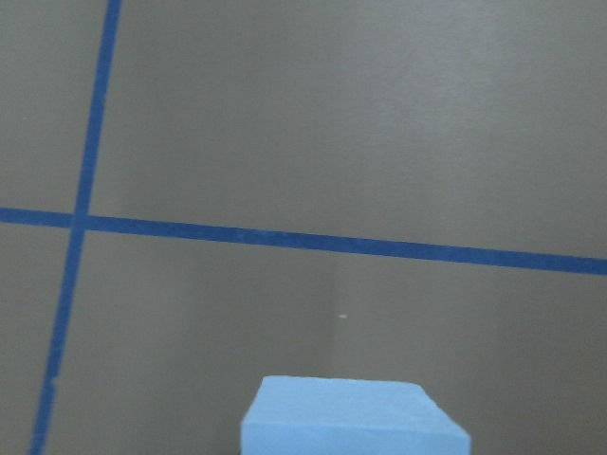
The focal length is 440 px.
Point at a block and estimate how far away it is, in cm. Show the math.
Position in the image: (298, 416)
Opposite edges: (246, 415), (447, 415)
Size in the image = 447 − 246 = 201 px
Real size ≈ 5.6 cm
Distance from the camera = focal length × real size ÷ size in the image = 440 × 5.6 ÷ 201 = 12.3 cm
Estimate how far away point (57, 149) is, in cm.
29.7
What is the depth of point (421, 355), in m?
0.272
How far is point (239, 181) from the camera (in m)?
0.289
